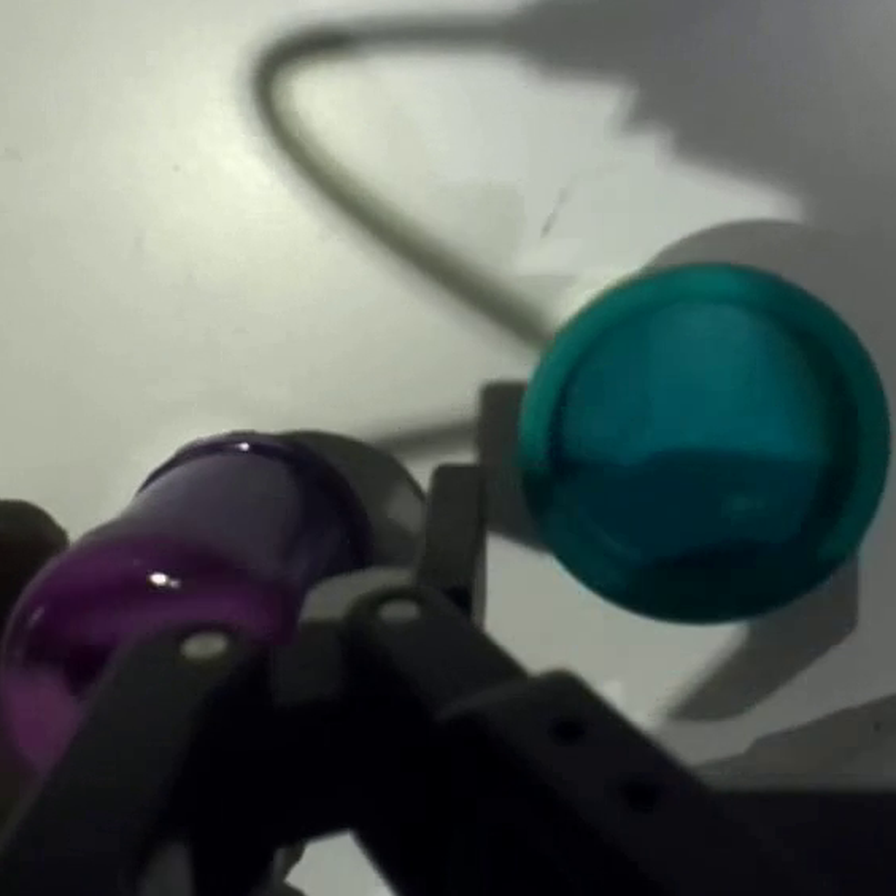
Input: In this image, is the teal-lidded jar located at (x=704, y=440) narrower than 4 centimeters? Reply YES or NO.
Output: NO
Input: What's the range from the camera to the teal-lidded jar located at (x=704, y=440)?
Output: Looks like 16.2 centimeters.
